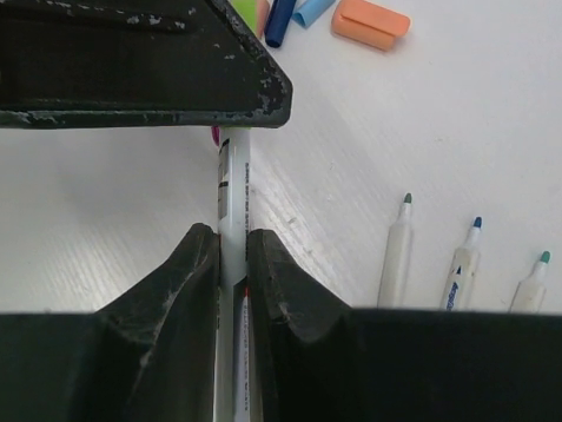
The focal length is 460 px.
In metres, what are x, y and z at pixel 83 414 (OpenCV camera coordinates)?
(-0.014, 0.014, 0.032)

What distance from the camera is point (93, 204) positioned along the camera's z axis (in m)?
0.267

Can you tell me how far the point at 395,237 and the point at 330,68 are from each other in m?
0.110

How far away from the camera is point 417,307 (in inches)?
10.39

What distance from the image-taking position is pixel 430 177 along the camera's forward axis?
277 millimetres

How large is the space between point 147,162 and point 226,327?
0.159 metres

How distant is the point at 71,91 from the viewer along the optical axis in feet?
0.324

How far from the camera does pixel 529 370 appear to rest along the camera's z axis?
33 millimetres

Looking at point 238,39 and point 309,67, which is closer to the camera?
point 238,39

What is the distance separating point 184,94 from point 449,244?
0.667 ft

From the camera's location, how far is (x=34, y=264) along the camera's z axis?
259 mm

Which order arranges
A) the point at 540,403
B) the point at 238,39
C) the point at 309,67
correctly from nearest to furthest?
the point at 540,403 → the point at 238,39 → the point at 309,67

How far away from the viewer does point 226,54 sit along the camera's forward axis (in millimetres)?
115

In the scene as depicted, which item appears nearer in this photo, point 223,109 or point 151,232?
point 223,109

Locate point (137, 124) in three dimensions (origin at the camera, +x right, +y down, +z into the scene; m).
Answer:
(-0.034, -0.021, 0.107)

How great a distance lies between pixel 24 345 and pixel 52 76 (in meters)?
0.082

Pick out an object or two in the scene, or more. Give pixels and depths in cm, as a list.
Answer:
- pen (235, 196): 14.1 cm

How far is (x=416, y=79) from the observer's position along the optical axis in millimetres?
288
